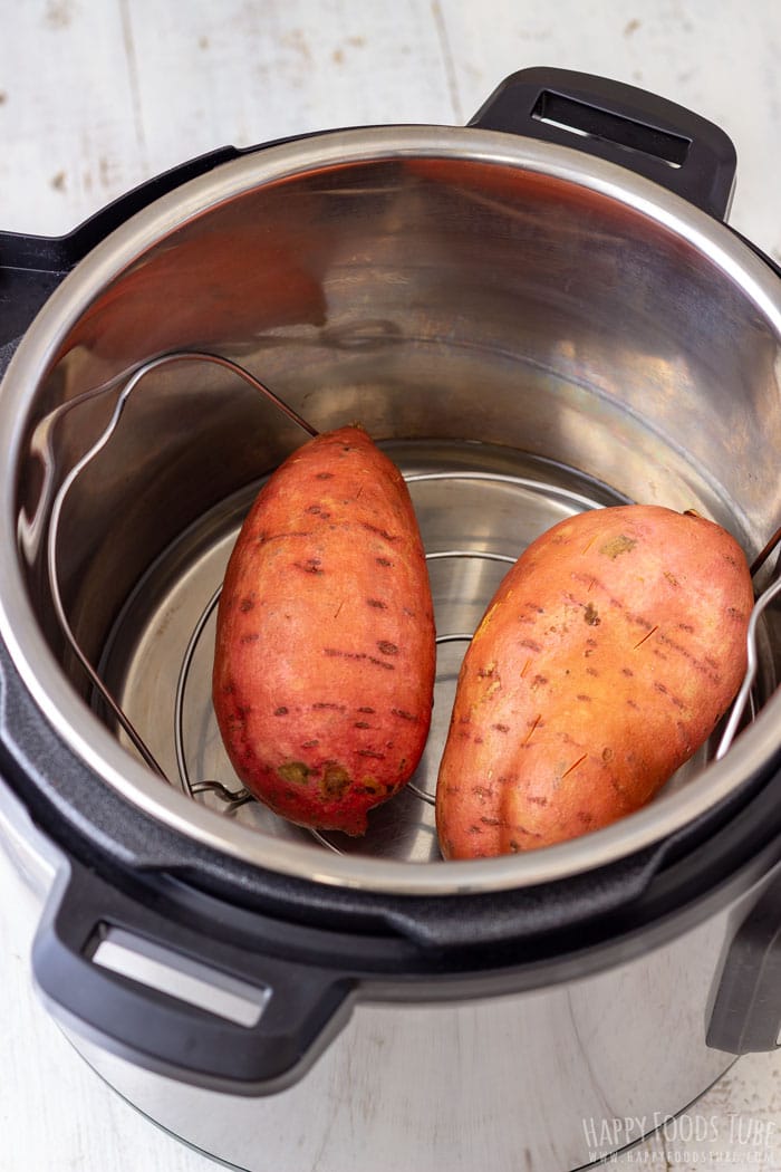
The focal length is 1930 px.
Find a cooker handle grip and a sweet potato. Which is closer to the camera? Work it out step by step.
Cooker handle grip: pixel (190, 997), depth ≈ 55.1 cm
Sweet potato: pixel (328, 637), depth ≈ 63.3 cm
Comparison: 55.1 < 63.3
Closer to the camera: cooker handle grip
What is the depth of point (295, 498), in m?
0.67
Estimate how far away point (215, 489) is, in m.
0.78
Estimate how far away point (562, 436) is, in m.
0.79
